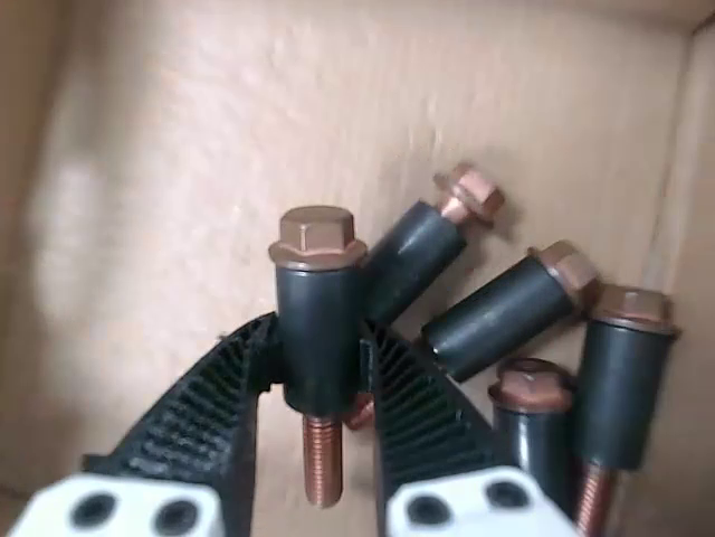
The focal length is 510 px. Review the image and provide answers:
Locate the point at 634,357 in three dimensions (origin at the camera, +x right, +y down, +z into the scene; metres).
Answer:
(0.069, 0.023, 0.123)

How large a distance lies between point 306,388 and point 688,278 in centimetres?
10.7

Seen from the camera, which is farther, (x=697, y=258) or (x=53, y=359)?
(x=53, y=359)

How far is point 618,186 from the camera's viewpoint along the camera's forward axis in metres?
0.14

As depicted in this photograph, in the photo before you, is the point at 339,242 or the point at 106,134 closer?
the point at 339,242

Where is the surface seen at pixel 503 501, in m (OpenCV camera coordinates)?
(0.024, 0.038, 0.081)

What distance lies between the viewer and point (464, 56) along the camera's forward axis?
0.490ft

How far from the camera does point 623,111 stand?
0.14 metres

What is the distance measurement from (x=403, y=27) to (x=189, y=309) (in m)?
0.11

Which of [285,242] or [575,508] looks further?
[575,508]

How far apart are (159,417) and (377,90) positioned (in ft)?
0.35

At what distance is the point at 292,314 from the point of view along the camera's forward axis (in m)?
0.11

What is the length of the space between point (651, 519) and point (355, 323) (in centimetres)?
10.7

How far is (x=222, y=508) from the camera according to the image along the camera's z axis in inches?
3.03

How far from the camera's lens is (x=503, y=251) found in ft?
0.49

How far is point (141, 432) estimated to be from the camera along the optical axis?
0.09m

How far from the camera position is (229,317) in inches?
6.27

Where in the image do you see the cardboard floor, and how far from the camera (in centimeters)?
[169, 147], 16.2 centimeters
